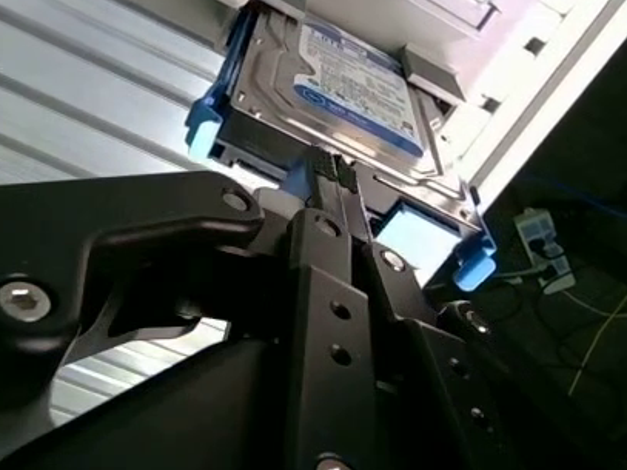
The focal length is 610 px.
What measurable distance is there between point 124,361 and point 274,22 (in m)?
0.32

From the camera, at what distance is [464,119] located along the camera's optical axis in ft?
1.20

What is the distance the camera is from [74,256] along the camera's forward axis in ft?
0.26

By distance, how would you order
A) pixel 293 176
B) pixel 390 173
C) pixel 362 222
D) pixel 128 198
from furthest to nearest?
pixel 390 173 > pixel 293 176 > pixel 362 222 > pixel 128 198

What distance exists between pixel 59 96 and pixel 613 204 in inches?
44.23

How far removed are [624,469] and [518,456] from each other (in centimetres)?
2.8

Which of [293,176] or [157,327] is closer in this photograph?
[157,327]

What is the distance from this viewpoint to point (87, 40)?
339mm

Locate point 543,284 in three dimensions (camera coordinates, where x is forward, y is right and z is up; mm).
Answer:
(1419, 525, -113)

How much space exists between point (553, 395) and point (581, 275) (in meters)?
1.43

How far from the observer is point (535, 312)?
1.49 meters

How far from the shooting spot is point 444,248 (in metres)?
0.22

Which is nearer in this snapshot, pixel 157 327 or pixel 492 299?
pixel 157 327

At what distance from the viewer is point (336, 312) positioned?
9.9 centimetres

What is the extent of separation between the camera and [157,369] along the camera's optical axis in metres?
0.49

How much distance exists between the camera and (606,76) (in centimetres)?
115.7

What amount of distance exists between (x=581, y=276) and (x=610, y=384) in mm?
400

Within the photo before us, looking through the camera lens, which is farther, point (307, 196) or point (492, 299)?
point (492, 299)

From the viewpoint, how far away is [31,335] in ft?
0.22

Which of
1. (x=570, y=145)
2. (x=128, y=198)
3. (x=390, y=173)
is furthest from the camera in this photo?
(x=570, y=145)

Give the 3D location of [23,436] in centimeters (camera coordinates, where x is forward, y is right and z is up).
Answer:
(6.8, -3.3, -2.3)

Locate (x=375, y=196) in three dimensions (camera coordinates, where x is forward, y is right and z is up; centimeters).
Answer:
(21.6, 2.2, 1.4)

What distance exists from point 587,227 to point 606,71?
1.131 ft
